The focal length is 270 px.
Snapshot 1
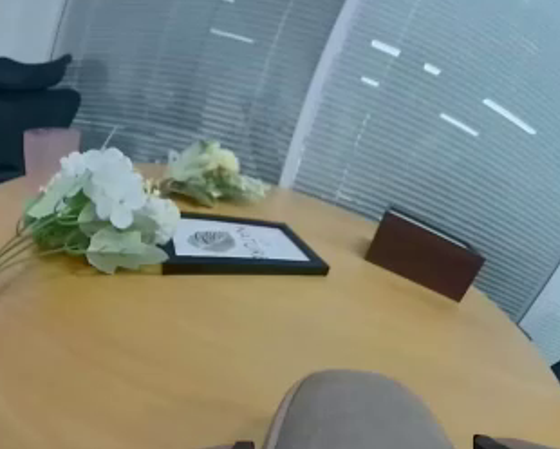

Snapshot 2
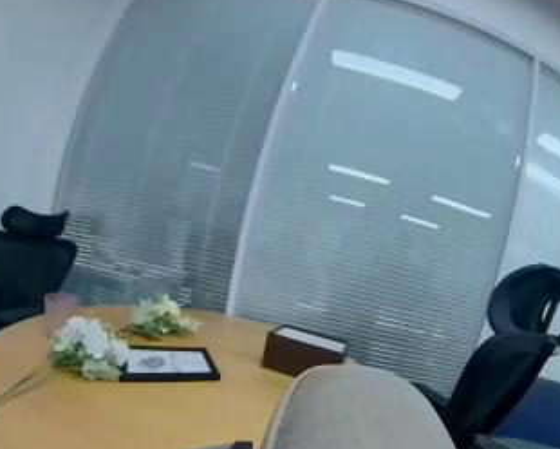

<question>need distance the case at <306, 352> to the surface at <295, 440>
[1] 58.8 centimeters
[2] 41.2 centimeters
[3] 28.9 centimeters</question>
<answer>1</answer>
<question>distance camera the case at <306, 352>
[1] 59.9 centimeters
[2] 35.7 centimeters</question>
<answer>1</answer>
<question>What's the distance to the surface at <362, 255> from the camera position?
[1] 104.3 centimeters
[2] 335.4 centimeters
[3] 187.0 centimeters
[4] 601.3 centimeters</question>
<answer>1</answer>
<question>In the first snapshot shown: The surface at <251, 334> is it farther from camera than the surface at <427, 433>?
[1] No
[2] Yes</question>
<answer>2</answer>
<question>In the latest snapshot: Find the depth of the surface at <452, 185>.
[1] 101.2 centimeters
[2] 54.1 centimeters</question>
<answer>1</answer>
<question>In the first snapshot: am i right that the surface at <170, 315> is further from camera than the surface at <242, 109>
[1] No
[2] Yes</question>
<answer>1</answer>
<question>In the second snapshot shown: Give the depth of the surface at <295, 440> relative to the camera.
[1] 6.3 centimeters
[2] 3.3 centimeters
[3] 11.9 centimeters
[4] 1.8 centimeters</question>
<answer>1</answer>
